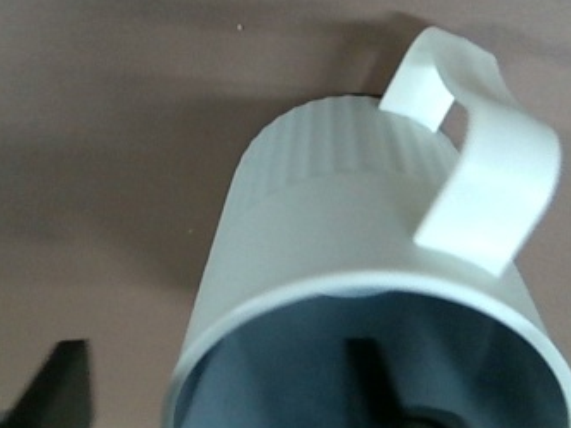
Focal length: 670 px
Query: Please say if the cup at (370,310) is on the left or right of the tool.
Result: Pretty sure it's right.
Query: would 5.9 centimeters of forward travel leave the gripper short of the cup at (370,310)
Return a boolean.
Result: False
